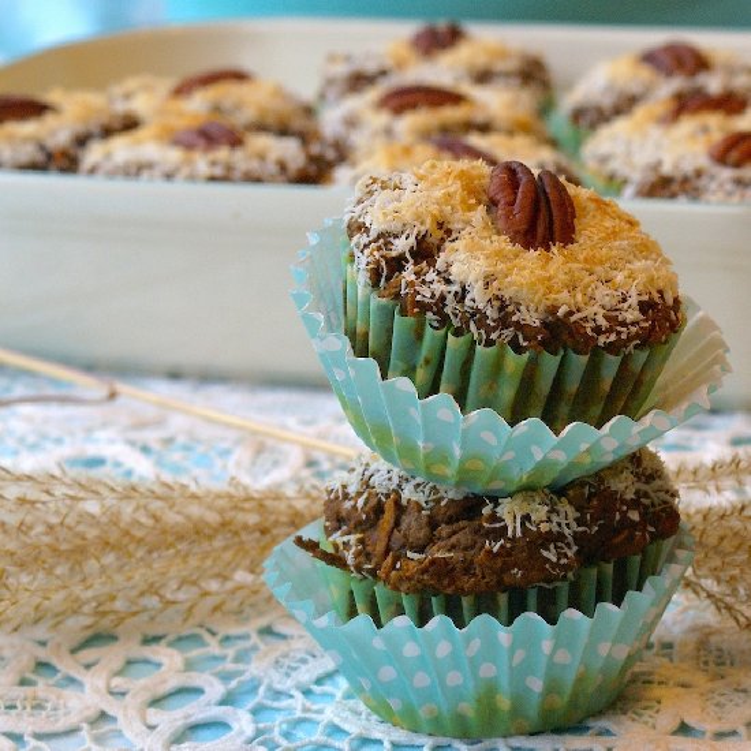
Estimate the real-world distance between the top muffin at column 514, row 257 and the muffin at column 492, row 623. 7.1 centimeters.
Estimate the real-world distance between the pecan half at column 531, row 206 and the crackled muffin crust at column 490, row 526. 6.3 centimeters.
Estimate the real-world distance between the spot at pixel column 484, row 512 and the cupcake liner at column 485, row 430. 1.8 centimeters.
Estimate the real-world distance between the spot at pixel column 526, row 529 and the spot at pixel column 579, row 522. 1.2 centimeters.
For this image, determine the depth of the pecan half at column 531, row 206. 41.6 centimeters.
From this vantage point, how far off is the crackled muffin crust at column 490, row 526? 41.4 centimeters.
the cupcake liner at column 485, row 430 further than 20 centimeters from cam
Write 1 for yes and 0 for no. 1
